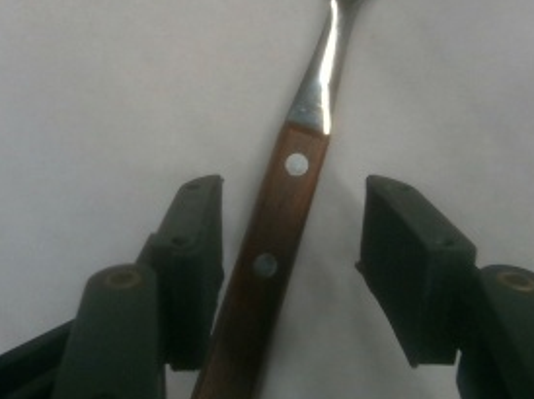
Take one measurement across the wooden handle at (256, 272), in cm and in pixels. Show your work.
Actual size ≈ 1.4 cm
Edges: (236, 266), (286, 282)
Apparent size = √((286 - 236)² + (282 - 266)²) = 52 px
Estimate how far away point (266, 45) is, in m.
0.12
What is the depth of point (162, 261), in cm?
7.1
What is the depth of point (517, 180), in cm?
11.6
